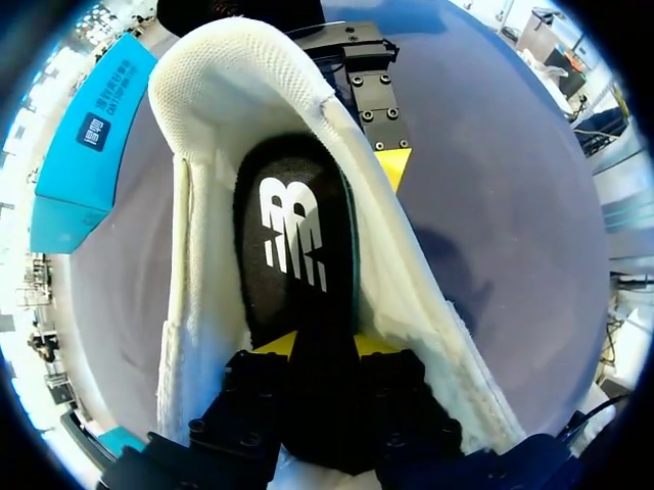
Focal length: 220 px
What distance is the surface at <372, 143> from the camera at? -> 83 millimetres.
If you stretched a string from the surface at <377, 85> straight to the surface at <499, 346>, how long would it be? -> 192 millimetres.
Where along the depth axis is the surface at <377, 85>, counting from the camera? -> 79 millimetres.
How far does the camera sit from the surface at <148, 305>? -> 160 millimetres.
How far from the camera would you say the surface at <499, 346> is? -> 114 millimetres.
